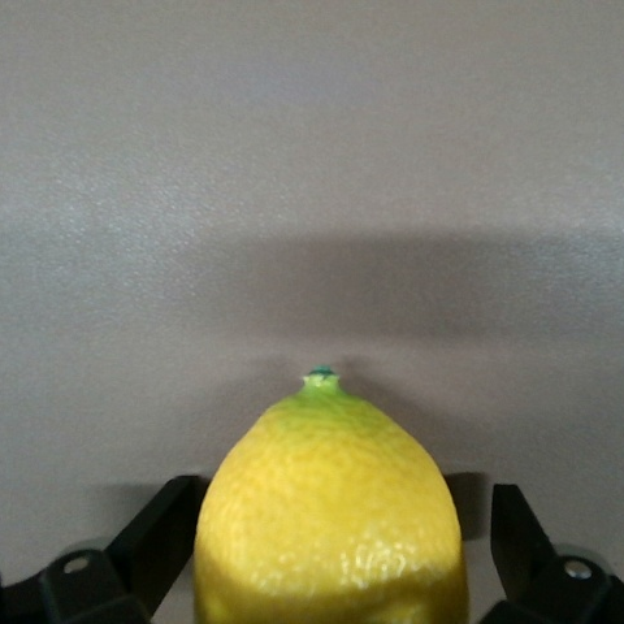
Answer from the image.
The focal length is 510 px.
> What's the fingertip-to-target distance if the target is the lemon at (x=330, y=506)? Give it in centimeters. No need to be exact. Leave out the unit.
7
